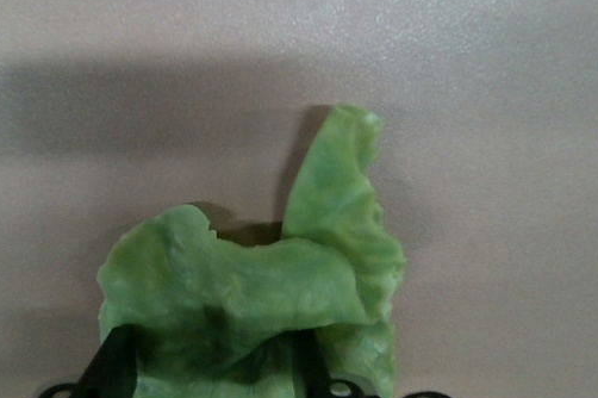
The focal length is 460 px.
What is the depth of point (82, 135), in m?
0.140
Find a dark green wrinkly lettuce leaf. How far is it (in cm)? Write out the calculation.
Position in the image: (210, 302)
Opposite edges: (100, 317), (401, 267)
Span in pixels = sqrt((401 - 100)**2 + (317 - 267)**2) = 305 px
Physical span ~ 9.5 cm
Distance from the camera = focal length * physical span / span in pixels = 460 * 9.5 / 305 = 14.3 cm
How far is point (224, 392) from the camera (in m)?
0.154
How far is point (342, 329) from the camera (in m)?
0.140
